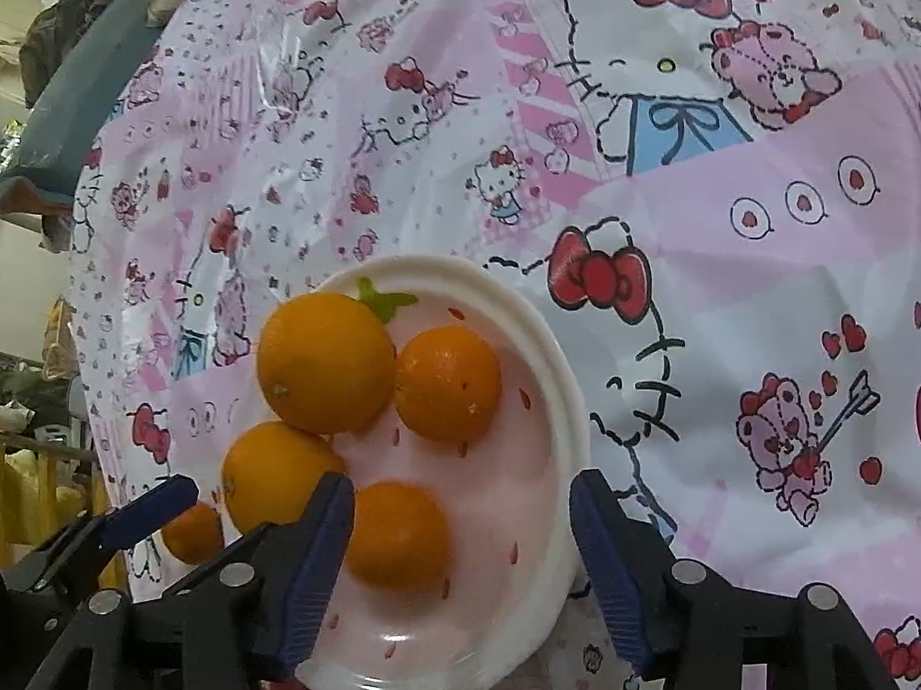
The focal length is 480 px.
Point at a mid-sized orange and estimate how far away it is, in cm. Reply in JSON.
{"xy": [446, 388], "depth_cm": 16.4}
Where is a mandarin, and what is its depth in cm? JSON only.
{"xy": [325, 357], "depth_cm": 18.8}
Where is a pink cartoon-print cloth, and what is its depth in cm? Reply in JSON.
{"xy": [766, 115], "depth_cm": 13.5}
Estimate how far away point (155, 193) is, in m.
0.378
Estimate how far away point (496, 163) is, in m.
0.204
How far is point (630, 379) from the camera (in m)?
0.151
